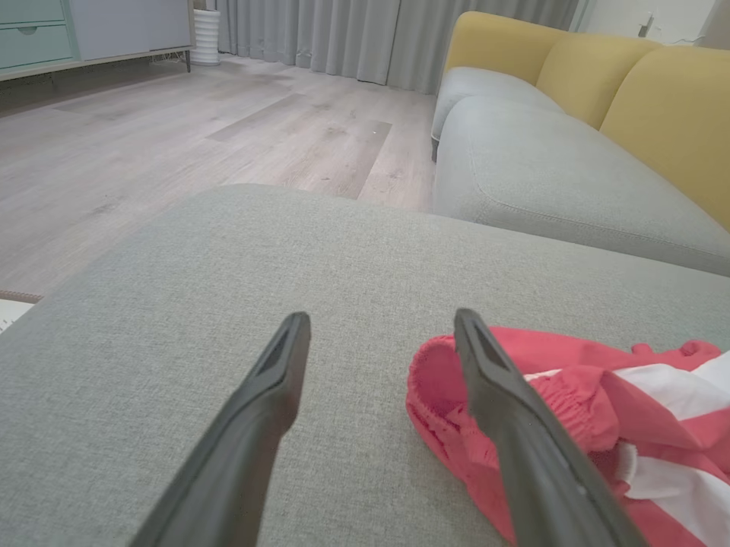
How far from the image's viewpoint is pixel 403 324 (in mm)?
284

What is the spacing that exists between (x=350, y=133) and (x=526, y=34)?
4.654 feet

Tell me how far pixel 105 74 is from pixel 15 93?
0.598 meters

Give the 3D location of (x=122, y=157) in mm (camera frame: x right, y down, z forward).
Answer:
(-859, -412, 1351)

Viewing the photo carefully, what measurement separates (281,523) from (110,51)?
2.488 m

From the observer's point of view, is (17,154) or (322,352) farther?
(17,154)

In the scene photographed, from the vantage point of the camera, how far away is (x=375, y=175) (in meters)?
1.573

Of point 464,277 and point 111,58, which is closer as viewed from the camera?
point 464,277

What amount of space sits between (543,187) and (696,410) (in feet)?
1.898

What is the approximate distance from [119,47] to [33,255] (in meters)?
1.656

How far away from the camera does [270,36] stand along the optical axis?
11.196 feet

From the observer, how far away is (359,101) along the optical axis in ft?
8.883

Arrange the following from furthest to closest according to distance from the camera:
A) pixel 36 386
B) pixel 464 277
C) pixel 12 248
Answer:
pixel 12 248
pixel 464 277
pixel 36 386

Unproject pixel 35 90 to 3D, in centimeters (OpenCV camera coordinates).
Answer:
(-162.5, -90.8, 185.1)

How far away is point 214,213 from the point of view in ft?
1.358

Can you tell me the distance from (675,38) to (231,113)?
2127mm

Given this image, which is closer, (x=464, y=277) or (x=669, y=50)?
(x=464, y=277)

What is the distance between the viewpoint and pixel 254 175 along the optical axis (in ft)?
4.535

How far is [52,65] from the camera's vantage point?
1.647 m

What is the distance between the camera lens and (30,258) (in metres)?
0.855

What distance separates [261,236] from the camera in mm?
375

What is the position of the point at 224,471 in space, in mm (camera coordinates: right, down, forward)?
(-25, 35, 65)

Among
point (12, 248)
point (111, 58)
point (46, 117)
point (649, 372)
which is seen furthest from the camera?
point (111, 58)
